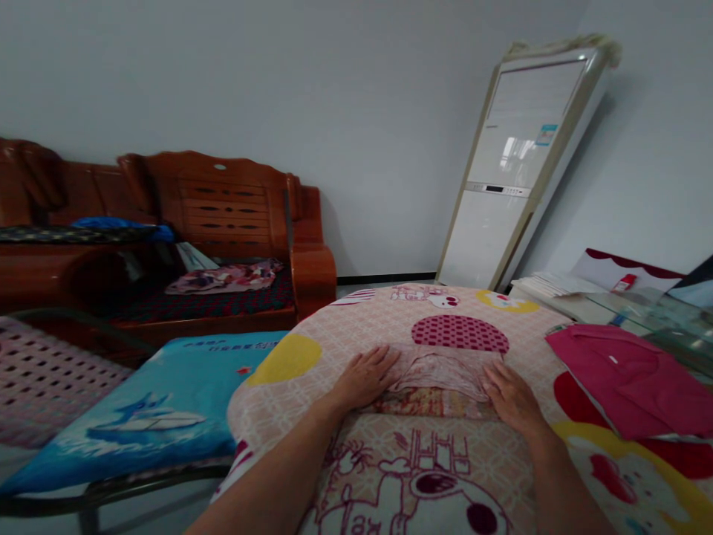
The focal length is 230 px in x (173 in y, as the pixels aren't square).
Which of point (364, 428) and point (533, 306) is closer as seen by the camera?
point (364, 428)

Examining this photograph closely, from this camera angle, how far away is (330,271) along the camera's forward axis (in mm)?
961

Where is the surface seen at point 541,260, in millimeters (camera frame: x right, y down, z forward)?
(1241, -72, 1326)

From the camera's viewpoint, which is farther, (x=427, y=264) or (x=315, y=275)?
(x=427, y=264)

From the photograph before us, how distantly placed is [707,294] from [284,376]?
145.9 cm

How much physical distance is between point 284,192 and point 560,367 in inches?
55.97

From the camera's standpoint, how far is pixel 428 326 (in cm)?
59.4

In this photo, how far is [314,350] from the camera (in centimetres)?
53.5

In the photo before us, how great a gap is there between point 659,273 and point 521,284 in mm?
640

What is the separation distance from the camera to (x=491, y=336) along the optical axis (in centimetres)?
54.1

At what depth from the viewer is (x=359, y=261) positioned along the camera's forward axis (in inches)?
76.63

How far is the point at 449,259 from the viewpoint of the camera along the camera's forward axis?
1800 millimetres

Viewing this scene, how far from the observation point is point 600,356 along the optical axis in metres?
0.347

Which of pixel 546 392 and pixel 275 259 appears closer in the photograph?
pixel 546 392

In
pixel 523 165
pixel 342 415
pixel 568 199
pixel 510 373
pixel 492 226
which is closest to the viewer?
pixel 342 415

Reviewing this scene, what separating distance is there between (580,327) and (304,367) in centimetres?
62.0

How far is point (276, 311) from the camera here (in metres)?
0.980

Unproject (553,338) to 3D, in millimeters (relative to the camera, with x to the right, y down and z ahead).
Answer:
(476, 233, 459)

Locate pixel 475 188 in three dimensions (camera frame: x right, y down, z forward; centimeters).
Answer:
(70.0, -62.9, 128.5)

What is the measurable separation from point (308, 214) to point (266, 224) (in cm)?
21.0

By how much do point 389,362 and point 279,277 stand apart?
35.42 inches

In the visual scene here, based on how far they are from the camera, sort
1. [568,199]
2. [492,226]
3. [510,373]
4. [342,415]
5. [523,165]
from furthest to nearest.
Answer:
[492,226]
[523,165]
[568,199]
[510,373]
[342,415]

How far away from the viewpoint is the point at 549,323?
591 mm
